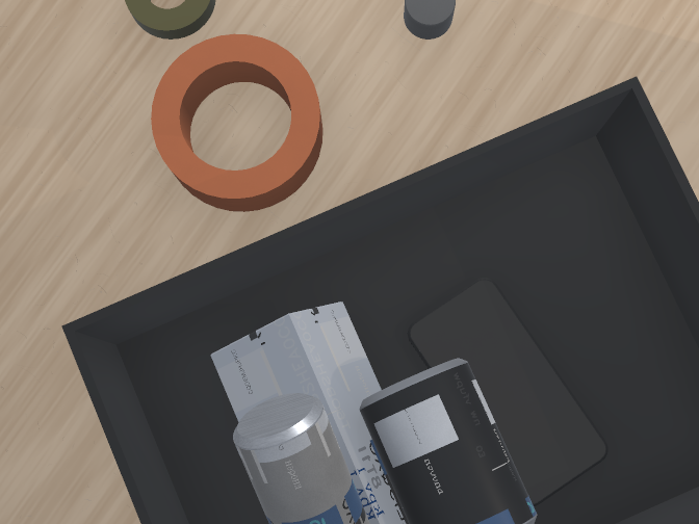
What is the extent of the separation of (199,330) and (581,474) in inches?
11.01

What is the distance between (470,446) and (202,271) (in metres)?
0.191

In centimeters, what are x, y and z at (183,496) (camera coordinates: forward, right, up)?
(80.2, -11.4, -16.1)

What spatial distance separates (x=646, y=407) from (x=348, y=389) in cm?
21.3

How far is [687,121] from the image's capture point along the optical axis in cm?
83.6

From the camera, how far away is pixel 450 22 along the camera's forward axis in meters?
0.839

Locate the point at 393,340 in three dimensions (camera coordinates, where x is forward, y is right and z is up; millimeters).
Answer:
(815, 31, -54)

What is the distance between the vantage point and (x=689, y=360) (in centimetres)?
80.9

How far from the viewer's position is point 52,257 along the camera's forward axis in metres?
0.830

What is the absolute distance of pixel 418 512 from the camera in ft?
2.296

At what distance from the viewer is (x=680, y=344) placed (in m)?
0.811

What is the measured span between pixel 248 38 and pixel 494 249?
22.4 cm

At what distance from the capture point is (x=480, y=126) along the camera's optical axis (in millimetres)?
838

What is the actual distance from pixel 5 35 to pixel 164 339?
254 mm

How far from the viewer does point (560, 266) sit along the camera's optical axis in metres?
0.820

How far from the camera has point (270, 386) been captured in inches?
28.98

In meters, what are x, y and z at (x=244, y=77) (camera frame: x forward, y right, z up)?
(0.834, -0.074, 0.131)
